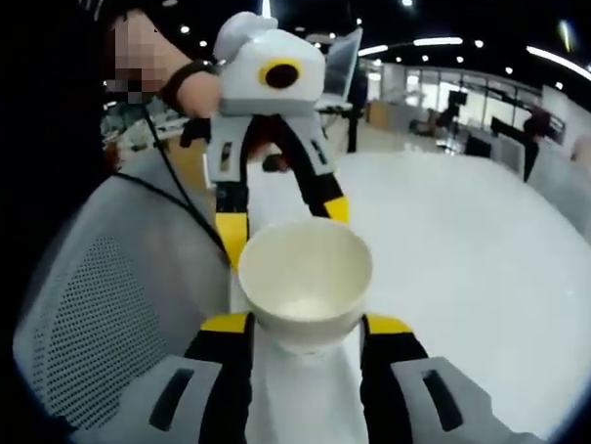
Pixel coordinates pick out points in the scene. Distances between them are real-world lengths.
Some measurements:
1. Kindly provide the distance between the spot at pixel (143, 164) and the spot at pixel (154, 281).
It's about 13.0 cm.
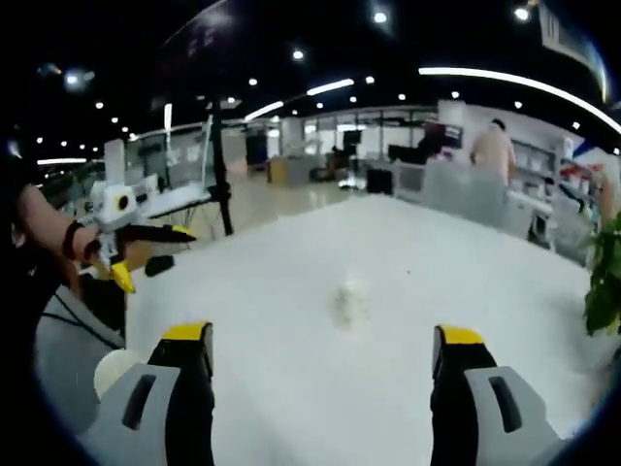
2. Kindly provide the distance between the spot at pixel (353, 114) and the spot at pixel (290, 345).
It's about 584.2 cm.
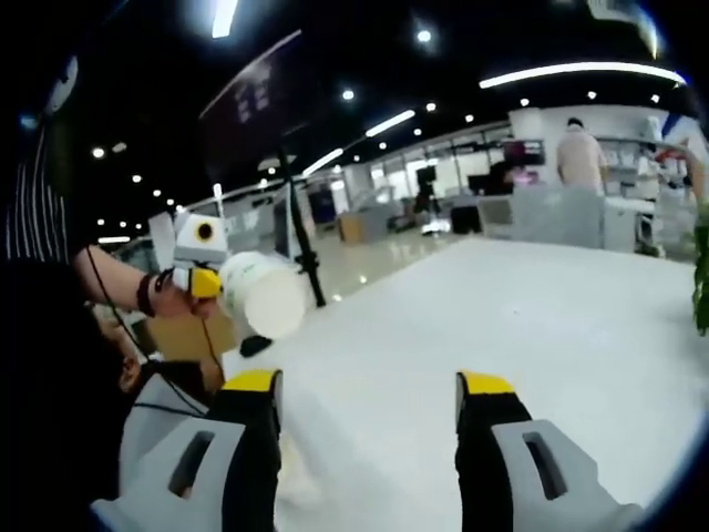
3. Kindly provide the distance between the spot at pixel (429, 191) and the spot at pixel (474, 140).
It's about 177.7 cm.
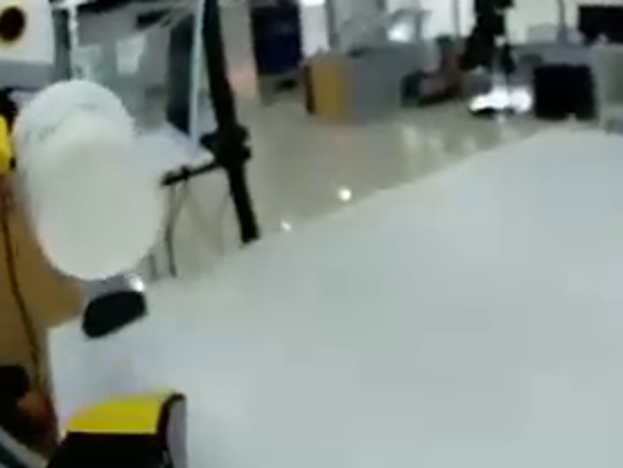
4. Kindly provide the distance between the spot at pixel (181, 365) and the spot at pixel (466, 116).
It's about 469.3 cm.
